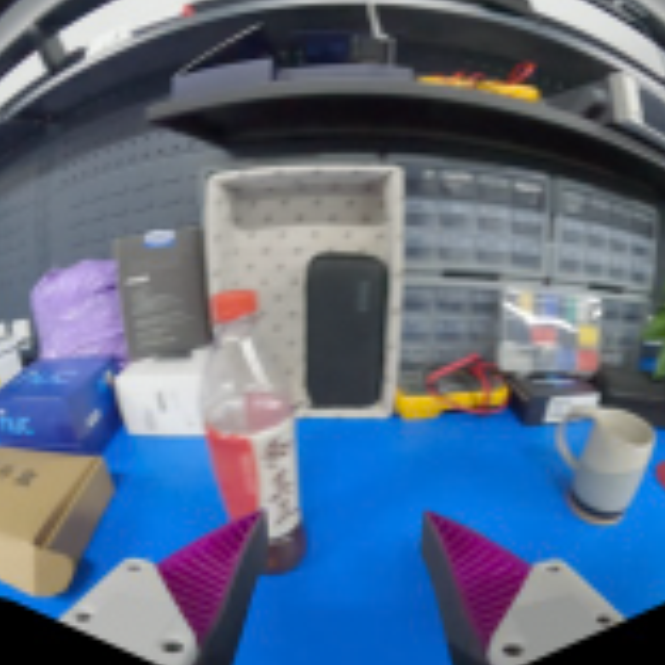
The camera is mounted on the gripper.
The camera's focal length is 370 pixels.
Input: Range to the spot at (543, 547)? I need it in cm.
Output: about 26.5 cm
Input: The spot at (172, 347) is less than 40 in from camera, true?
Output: yes
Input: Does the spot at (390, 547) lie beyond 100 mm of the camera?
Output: yes
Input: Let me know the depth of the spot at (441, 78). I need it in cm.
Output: about 43.0 cm
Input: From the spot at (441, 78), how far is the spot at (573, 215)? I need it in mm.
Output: about 306 mm
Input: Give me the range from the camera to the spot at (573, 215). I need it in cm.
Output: about 50.4 cm
